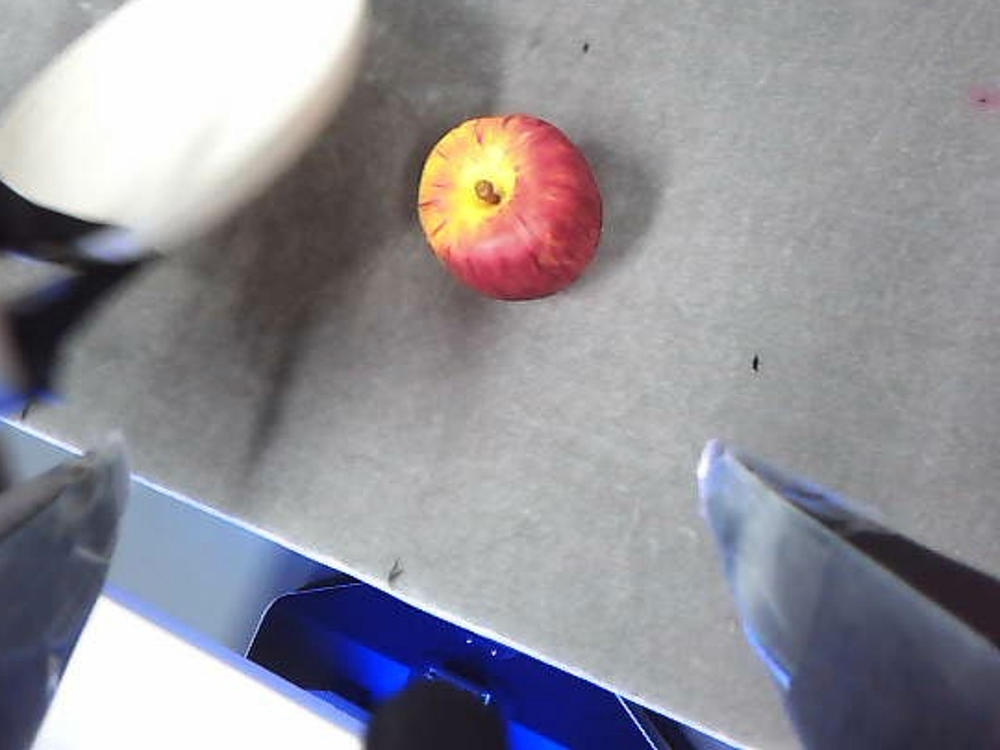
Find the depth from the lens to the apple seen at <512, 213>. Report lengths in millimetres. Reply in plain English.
The apple seen at <512, 213> sits 301 mm from the camera.

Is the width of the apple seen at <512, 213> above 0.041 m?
yep

